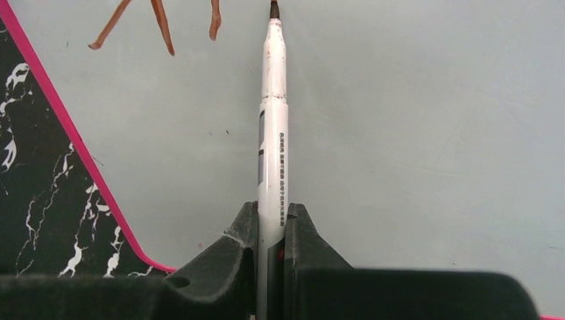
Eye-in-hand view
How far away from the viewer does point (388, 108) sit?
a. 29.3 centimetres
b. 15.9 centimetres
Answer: b
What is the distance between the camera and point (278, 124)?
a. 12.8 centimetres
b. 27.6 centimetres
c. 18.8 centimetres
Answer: a
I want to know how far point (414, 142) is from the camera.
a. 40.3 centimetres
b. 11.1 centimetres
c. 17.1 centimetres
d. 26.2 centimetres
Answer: c
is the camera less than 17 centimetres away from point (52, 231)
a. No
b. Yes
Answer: a
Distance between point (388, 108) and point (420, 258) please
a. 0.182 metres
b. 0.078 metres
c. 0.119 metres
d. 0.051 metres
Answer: c
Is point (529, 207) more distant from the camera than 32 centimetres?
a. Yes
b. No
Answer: b
